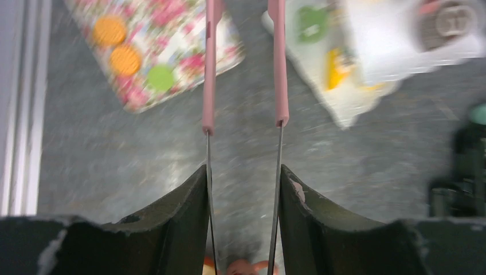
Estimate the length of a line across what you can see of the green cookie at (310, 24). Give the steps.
Real size ≈ 4.8 cm
Opposite edges: (298, 24), (326, 24)
Size in pixels = 326 - 298 = 28 px
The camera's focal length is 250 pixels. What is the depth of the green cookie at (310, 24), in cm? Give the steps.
Distance from the camera = focal length * real size / size in pixels = 250 * 4.8 / 28 = 42.9 cm
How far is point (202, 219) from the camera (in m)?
0.108
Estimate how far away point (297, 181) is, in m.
0.112
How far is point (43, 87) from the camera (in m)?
0.390
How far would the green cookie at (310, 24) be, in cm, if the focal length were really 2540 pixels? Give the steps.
Distance from the camera = focal length * real size / size in pixels = 2540 * 4.8 / 28 = 435.4 cm
